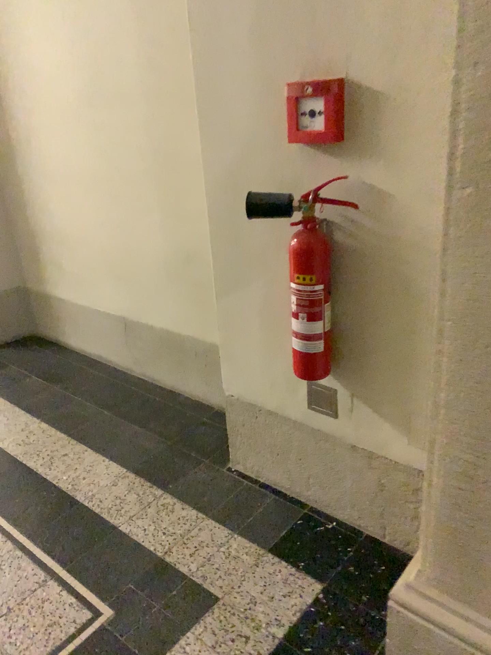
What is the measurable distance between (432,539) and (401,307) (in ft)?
1.71

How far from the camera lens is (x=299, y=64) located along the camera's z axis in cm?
125

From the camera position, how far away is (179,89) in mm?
1861

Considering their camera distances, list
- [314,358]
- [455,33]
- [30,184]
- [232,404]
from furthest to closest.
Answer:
[30,184], [232,404], [314,358], [455,33]

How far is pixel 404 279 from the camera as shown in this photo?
1.27 metres

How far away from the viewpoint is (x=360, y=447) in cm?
154

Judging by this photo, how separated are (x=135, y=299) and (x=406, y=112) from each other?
162 cm

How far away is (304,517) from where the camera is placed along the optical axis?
172 cm

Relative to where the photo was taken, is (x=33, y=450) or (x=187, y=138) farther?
(x=33, y=450)

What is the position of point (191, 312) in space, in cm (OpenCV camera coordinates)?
(-22, -3, 225)

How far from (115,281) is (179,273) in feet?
1.52

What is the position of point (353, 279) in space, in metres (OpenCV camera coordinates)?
(0.27, -0.10, 1.36)

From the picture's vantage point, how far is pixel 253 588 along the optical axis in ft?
4.85

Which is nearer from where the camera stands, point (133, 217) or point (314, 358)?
point (314, 358)

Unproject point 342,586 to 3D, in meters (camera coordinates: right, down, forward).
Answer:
(0.26, 0.71, 1.46)

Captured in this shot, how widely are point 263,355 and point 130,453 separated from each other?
2.49 feet

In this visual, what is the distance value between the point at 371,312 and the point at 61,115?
1722 millimetres

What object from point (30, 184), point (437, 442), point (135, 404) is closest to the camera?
point (437, 442)

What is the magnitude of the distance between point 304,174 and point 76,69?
1.33m

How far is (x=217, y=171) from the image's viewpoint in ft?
5.02

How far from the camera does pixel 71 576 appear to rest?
61.3 inches

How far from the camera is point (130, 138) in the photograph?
2113 mm

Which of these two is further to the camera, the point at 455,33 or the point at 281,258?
the point at 281,258
